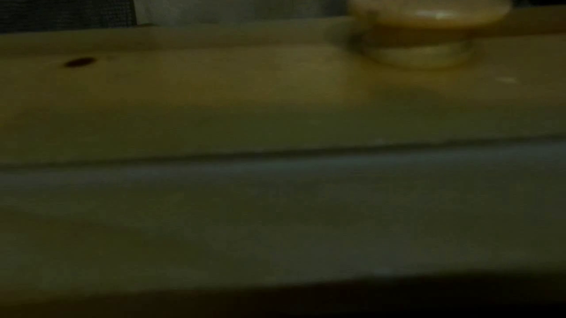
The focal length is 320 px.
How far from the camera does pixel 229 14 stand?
0.718 meters

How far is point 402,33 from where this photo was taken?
0.302ft

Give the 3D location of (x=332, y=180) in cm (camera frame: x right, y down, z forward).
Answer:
(0.9, 0.4, 6.1)

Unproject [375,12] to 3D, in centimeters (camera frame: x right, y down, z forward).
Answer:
(2.5, -4.2, 9.1)

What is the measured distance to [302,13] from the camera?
0.717 metres

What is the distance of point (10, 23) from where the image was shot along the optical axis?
0.705 m

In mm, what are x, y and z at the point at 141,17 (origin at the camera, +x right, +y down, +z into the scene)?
(-317, -319, 717)

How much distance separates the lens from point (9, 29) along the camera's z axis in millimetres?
712

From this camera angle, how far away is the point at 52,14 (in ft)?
2.291

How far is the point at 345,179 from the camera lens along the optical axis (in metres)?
0.061

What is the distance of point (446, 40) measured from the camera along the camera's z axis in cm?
9.1

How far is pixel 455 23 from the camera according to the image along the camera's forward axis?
87 mm
